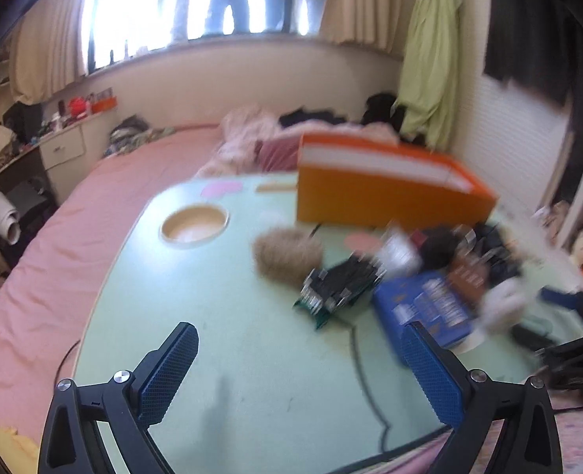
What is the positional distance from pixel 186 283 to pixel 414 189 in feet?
0.782

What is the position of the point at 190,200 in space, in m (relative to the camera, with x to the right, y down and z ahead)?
(-0.138, -0.051, 0.312)

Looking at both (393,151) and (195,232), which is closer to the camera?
(195,232)

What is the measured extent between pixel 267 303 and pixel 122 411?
5.88 inches

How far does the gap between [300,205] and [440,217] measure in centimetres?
16.1

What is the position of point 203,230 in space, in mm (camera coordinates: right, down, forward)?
(-99, -8, 261)

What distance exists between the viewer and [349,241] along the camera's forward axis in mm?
251

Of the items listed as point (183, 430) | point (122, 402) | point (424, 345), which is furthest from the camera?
point (183, 430)

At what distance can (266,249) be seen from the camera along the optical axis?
19.1 centimetres

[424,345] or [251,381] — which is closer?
[424,345]

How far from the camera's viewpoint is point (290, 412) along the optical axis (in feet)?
0.391

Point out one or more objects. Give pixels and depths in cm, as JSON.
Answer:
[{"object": "clutter", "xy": [457, 263], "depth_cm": 19.1}, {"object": "orange box", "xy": [378, 199], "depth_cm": 24.0}]

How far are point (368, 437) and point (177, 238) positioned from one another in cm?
25.7

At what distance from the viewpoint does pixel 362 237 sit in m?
0.256

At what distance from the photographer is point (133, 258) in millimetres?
223

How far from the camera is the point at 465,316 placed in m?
0.141

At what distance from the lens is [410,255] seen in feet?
0.608

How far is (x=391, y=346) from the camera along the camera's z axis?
0.494 feet
